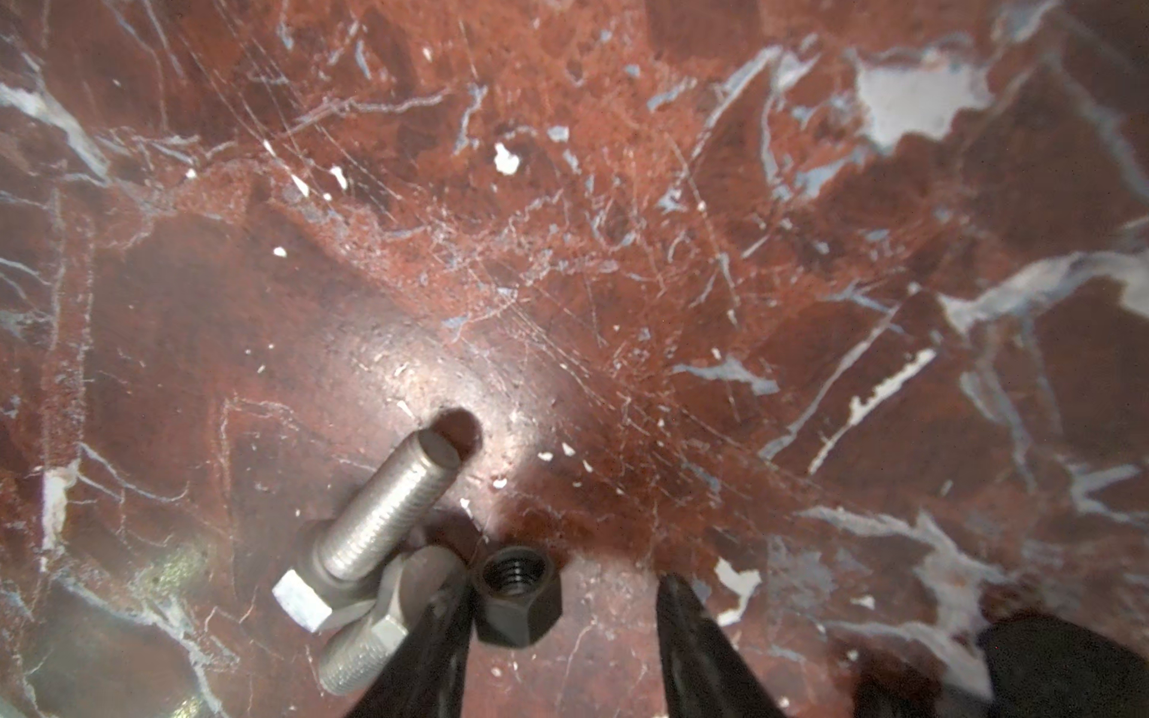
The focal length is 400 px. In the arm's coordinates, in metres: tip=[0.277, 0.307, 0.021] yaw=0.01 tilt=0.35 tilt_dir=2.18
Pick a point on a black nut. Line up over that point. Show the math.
Black nut: at (516, 599)
Going straight down, the gripper lands at: (564, 590)
Offset right in the image ≈ -0.009 m
Offset up in the image ≈ 0.004 m
Image right, in the arm's axes = (cos(yaw), sin(yaw)) = (cos(0.01), sin(0.01)) = (1.000, 0.010)
Image up, in the arm's axes = (-sin(yaw), cos(yaw)) = (-0.010, 1.000)
Move = offset right × image right + offset up × image up = -0.009 × (1.000, 0.010) + 0.004 × (-0.010, 1.000) = (-0.009, 0.004) m
Target = tip + move = (0.277, 0.307) + (-0.009, 0.004) = (0.268, 0.311) m
Distance to move = √((-0.009)² + 0.004²) = 0.010 m
Lined up before moving (within 0.02 m)? 0.010 < 0.02, so yes
